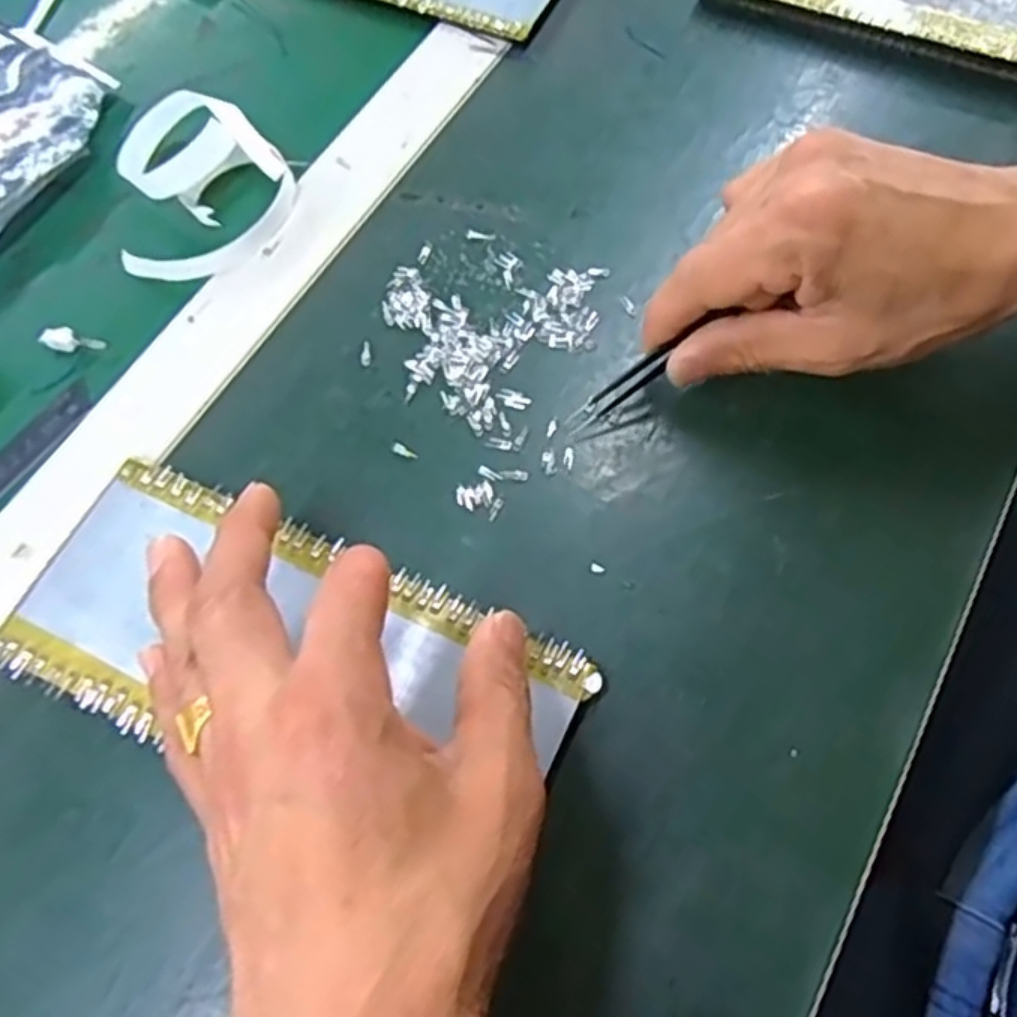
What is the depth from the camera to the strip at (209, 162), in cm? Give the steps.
Edges: (186, 89), (186, 282)
Actual span across the line of sight ≈ 8.7 cm
Span in the image = 282 - 89 = 193 px
Focal length ≈ 860 px
Depth = focal length * actual span / span in the image = 860 * 8.7 / 193 = 38.8 cm
